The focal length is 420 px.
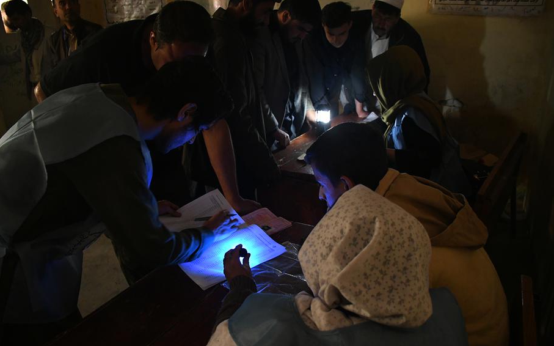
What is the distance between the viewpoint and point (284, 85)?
2576 mm

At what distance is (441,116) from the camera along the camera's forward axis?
1951 mm

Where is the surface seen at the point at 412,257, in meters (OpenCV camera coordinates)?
(0.22, 0.14, 0.69)

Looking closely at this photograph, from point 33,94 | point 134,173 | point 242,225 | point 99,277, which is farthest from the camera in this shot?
point 33,94

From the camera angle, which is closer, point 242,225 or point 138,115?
point 138,115

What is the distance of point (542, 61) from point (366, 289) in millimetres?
3047

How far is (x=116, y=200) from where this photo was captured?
0.96 metres

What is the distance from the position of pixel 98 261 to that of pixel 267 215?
1.74m

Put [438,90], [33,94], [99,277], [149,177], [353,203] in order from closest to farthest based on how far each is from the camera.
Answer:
[353,203] → [149,177] → [99,277] → [438,90] → [33,94]

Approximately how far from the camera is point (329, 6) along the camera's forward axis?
2.75 m

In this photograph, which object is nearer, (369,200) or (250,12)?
(369,200)

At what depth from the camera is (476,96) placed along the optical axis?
128 inches

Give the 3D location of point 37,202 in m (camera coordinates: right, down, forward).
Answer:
(-0.58, 0.07, 1.00)

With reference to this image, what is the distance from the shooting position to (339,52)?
315cm

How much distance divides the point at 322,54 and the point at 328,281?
2.57 meters

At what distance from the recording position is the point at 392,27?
2.93 m

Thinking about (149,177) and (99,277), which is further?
(99,277)

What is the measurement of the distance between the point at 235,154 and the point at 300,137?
75 centimetres

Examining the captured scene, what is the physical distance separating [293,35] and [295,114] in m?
0.61

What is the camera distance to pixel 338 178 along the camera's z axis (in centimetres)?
121

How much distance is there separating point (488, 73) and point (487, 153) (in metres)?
0.60

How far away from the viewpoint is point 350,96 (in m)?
3.30

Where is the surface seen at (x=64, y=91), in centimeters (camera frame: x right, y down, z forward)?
(-59, -22, 115)
